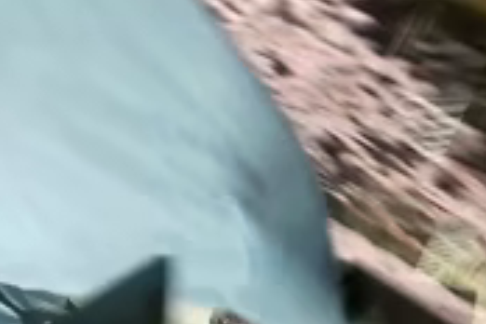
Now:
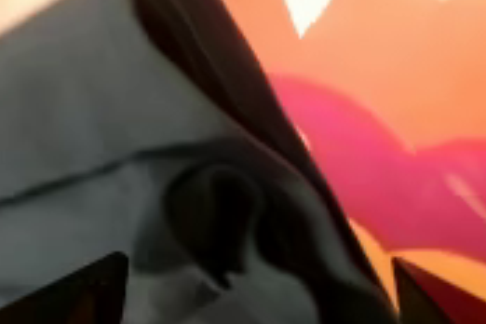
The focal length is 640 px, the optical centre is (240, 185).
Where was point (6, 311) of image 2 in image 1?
on the gripper
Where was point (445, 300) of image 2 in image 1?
on the gripper
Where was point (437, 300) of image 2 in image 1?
on the gripper
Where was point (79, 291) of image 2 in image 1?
on the gripper
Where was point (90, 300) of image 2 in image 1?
on the gripper
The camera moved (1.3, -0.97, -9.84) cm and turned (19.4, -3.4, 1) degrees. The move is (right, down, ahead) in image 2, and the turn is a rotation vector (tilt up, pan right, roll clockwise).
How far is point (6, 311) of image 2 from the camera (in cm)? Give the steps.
Match in image 1: it moves with the camera, so can't triangulate
Depth ≈ 12.3 cm
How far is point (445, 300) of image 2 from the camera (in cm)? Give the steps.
Match in image 1: it moves with the camera, so can't triangulate
Depth ≈ 13.7 cm
